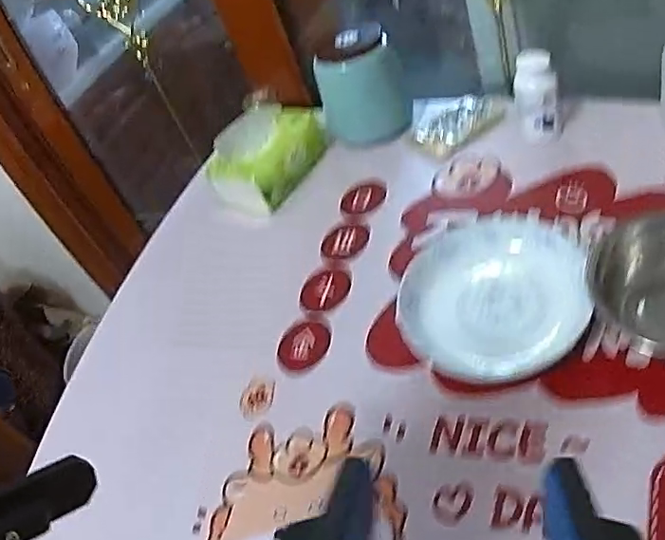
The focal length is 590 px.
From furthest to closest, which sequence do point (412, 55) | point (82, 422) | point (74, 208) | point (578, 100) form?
point (74, 208), point (412, 55), point (578, 100), point (82, 422)

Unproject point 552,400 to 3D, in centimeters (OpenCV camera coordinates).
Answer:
(17.5, 10.4, 43.3)

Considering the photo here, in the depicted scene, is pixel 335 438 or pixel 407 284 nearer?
pixel 335 438

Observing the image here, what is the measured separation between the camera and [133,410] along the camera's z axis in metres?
0.588

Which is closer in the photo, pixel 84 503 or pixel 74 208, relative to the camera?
pixel 84 503

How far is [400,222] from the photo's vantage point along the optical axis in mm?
631

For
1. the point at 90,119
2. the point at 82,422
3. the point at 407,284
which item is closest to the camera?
the point at 407,284

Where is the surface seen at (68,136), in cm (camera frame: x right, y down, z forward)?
(-60.3, -30.3, 118.9)

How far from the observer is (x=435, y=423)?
45.7cm

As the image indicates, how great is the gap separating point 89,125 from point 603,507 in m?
1.210

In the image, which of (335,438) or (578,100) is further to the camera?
(578,100)

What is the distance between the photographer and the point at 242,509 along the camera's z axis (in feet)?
1.531

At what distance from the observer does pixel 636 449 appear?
378mm

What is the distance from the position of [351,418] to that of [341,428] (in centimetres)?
1.3

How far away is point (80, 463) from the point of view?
0.555 feet

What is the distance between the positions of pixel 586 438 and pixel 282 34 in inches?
26.26

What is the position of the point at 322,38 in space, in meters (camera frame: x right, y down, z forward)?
(-0.027, -0.338, 0.806)

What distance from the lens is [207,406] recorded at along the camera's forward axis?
555 mm

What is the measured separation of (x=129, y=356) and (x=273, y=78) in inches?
17.99

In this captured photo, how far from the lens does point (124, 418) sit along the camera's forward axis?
0.585 metres

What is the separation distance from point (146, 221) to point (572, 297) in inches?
44.48

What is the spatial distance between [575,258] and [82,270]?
4.526ft

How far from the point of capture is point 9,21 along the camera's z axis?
0.983 meters
